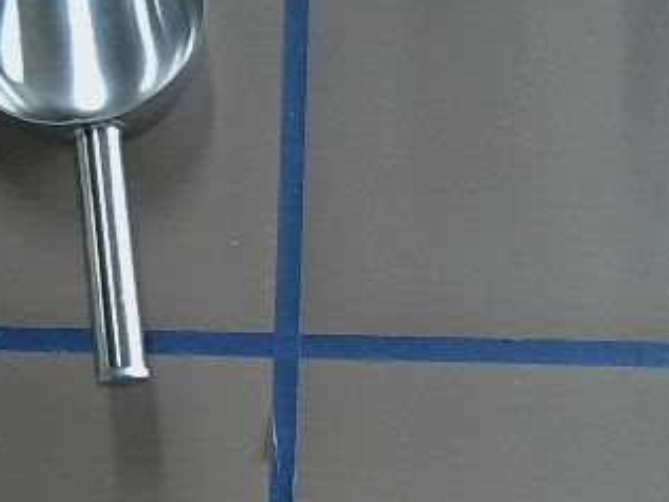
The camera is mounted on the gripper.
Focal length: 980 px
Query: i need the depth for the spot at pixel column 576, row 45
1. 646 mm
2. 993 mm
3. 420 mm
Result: 3
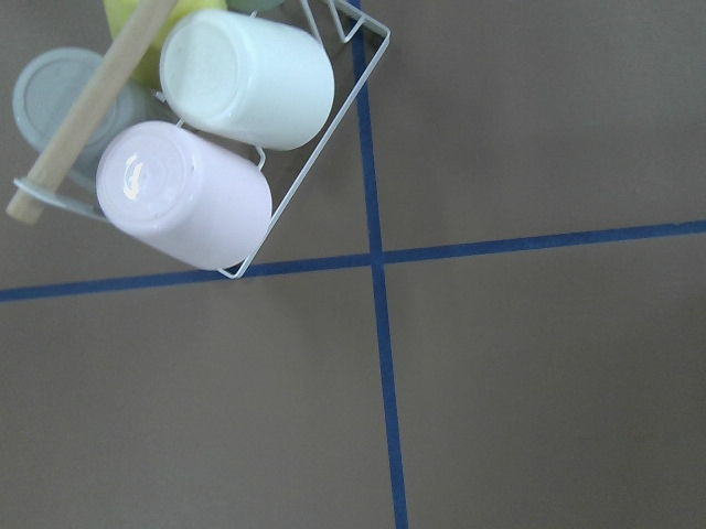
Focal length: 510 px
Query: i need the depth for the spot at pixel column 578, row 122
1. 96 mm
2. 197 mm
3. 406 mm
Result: 3
